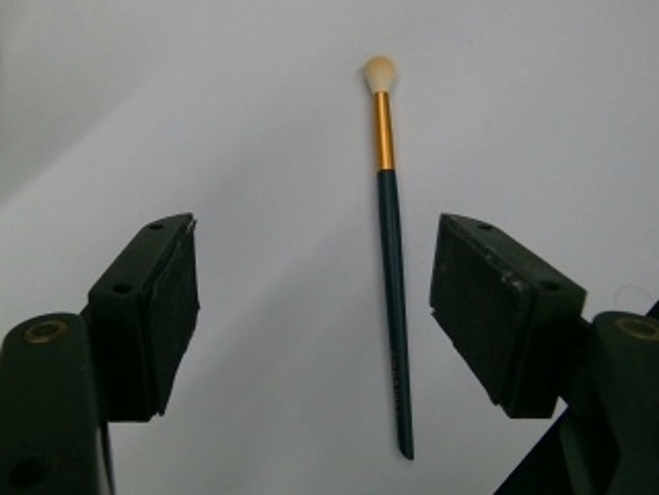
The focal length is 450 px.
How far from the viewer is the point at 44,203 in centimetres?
17.4

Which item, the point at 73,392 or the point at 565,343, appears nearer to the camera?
the point at 73,392

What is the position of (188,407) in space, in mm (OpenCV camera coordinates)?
(-53, 60, 163)

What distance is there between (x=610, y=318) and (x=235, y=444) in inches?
5.17

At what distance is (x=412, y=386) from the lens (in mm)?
172

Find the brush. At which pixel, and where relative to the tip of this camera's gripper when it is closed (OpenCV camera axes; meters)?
(388,256), offset (0.024, -0.004, 0.065)

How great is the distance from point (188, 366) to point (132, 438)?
0.106 feet

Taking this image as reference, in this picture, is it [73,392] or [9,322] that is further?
[9,322]

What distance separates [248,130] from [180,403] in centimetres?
11.3

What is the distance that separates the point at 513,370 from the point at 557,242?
0.410 feet

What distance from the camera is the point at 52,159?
0.178 m

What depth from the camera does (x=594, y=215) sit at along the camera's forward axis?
0.194 metres

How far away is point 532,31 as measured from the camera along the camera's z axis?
212mm

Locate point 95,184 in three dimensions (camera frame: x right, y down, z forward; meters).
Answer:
(-0.098, -0.026, 0.178)

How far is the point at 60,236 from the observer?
172 mm

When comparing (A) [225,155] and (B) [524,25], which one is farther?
(B) [524,25]

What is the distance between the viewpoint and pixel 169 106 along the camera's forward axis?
0.618 feet

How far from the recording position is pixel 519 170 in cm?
19.6
